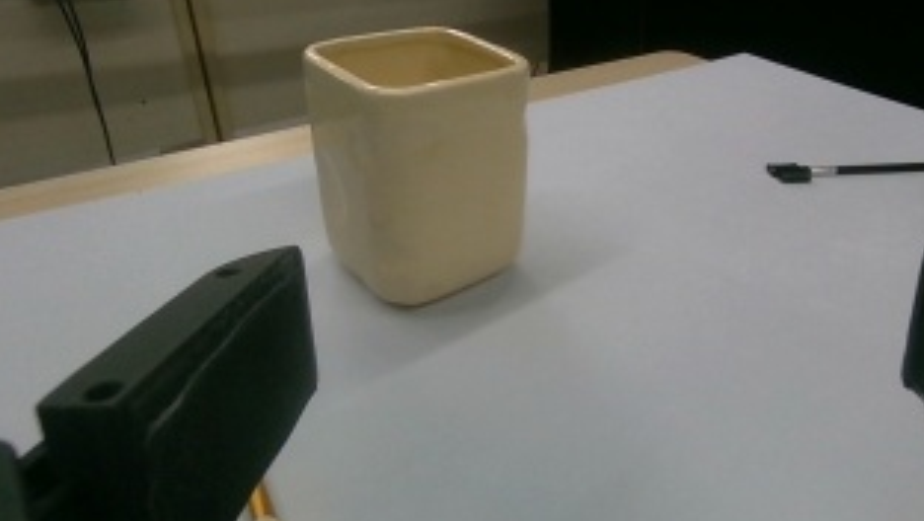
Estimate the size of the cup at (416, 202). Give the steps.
Actual size ≈ 13.9 cm
Edges: (416, 28), (416, 303)
Size in pixels = 303 − 28 = 275 px
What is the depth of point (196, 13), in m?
1.31
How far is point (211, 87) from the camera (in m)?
1.40
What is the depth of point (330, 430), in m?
0.24
